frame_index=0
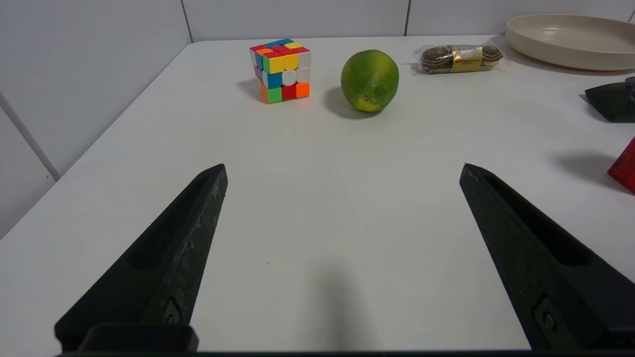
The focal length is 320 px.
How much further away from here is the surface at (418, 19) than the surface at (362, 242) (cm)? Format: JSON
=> {"result_cm": 36.6}
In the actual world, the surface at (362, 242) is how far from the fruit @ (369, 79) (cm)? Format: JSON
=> {"result_cm": 17.9}
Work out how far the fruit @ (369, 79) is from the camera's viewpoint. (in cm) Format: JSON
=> {"result_cm": 33.2}
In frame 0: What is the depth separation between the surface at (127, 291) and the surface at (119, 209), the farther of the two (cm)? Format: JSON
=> {"result_cm": 19.6}
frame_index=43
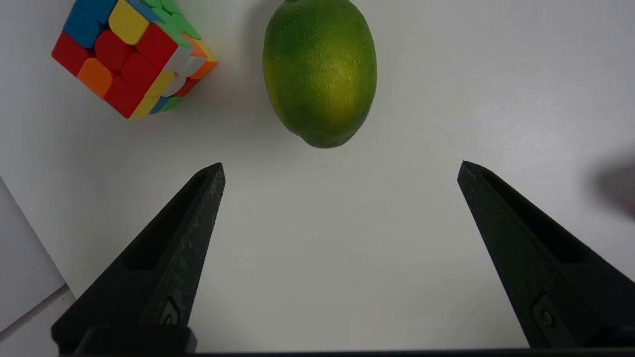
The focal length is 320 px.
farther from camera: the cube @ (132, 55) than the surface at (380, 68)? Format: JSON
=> {"result": false}
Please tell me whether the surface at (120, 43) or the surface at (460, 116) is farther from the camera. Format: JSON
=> {"result": "surface at (460, 116)"}
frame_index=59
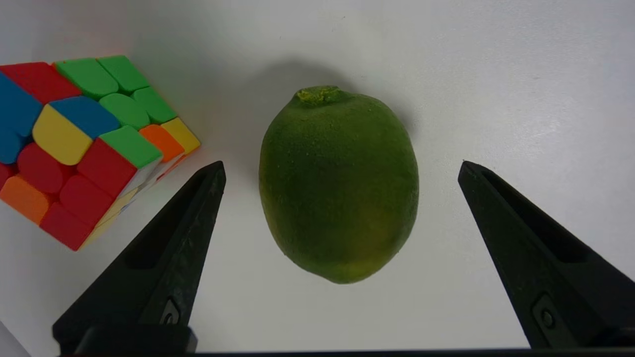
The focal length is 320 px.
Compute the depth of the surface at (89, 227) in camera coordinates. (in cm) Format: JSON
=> {"result_cm": 13.1}
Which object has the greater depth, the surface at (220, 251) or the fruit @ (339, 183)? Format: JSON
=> {"result": "surface at (220, 251)"}
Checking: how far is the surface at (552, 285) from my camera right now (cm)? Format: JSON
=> {"result_cm": 7.4}
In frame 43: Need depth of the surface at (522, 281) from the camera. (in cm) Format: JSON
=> {"result_cm": 8.7}
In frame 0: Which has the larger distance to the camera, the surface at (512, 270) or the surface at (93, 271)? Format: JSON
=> {"result": "surface at (93, 271)"}
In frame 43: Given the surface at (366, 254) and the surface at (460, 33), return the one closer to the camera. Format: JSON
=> {"result": "surface at (460, 33)"}
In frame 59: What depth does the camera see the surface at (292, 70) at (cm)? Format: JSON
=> {"result_cm": 15.6}
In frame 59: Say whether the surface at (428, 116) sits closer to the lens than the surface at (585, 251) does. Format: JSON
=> {"result": false}
